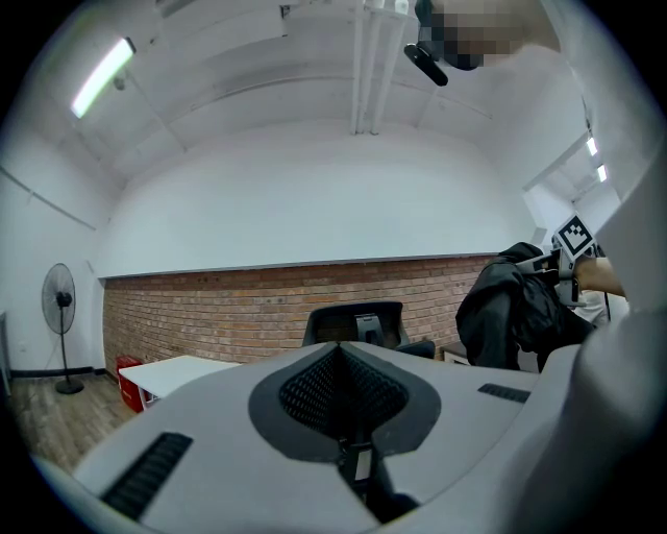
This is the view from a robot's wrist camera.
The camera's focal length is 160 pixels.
Relative to the camera, the spot at pixel (403, 228) sits at a depth of 107.7 cm.
In the real scene, the spot at pixel (350, 268) and the spot at pixel (431, 177) are separated by 117.2 cm, point to point.
The spot at pixel (456, 270) lies at a distance from the spot at pixel (370, 228) of about 80.5 cm.
Measured point to point, the spot at pixel (288, 247) and the spot at pixel (350, 210) are 51.7 cm apart.
The estimated depth of the spot at pixel (288, 247) from the camera is 101.7 cm.
The estimated depth of the spot at pixel (456, 270) from the camera is 109.6 cm.
Looking through the camera, the spot at pixel (350, 268) is about 108.9 cm away.
